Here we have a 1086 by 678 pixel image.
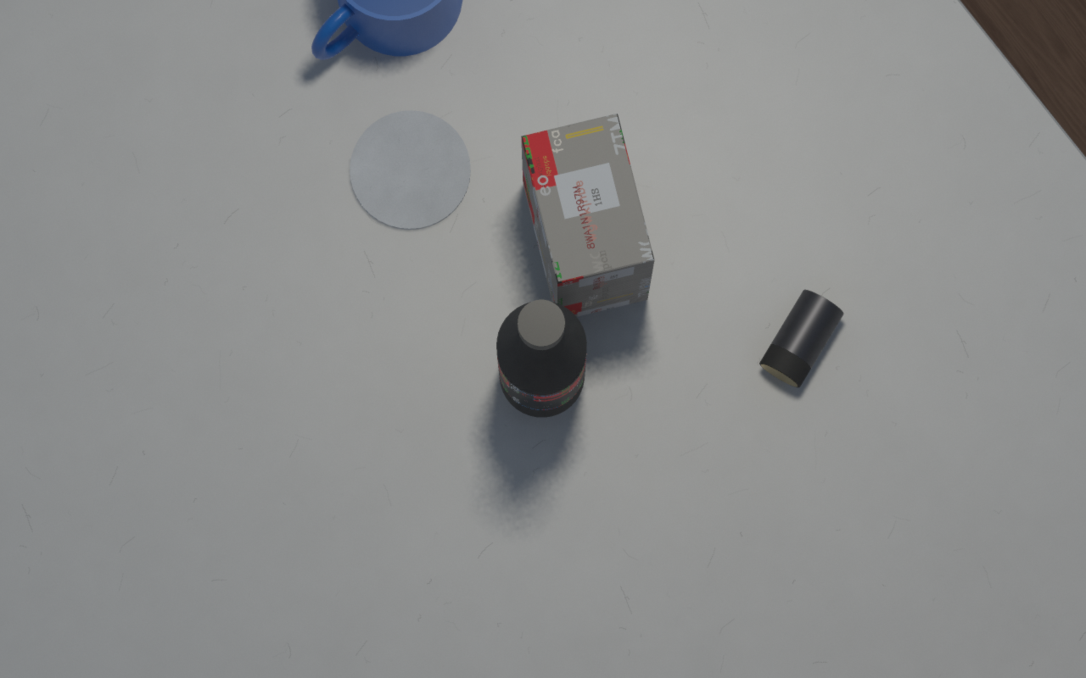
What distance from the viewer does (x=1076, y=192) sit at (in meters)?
2.390

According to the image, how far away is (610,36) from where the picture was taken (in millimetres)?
2408

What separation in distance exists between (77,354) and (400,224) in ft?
0.802

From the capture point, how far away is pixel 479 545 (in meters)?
2.352

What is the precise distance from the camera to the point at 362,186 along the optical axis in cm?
238.7

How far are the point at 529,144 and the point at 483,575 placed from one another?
0.317 metres

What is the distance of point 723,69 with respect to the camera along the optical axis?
2.404 m

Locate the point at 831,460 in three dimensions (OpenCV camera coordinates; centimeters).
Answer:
(20.2, 8.5, 236.0)

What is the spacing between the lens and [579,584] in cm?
234.7

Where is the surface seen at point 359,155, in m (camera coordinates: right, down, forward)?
(-0.130, -0.130, 2.390)

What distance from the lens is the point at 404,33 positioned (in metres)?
2.341

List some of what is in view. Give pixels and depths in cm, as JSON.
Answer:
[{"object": "mug", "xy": [388, 26], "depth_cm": 232.2}, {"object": "coaster", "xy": [410, 169], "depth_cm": 238.9}]

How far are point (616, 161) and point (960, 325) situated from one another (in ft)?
0.997

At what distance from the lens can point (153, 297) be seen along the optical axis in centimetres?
237.9

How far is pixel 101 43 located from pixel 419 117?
0.767 feet
